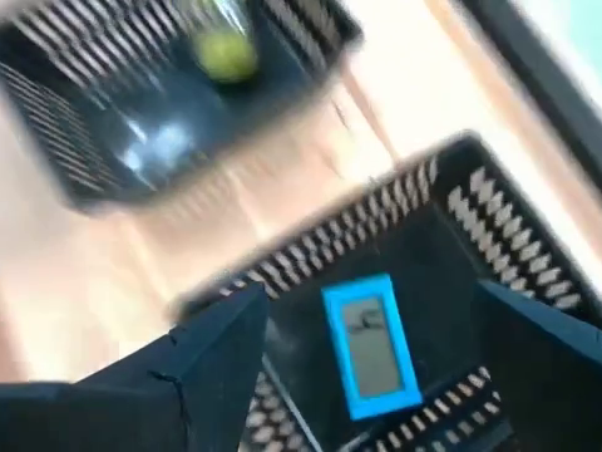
[INFO] proximity winner point [327, 330] vs point [330, 112]: Point [327, 330].
[INFO] depth to point [154, 165]: 24.0 centimeters.
[INFO] measured depth of point [444, 220]: 22.2 centimeters.
[INFO] sensor-to-point [379, 391] distance: 19.2 centimeters.
[INFO] depth reading for point [411, 291]: 21.6 centimeters.
[INFO] point [355, 188] depth estimate: 23.5 centimeters.
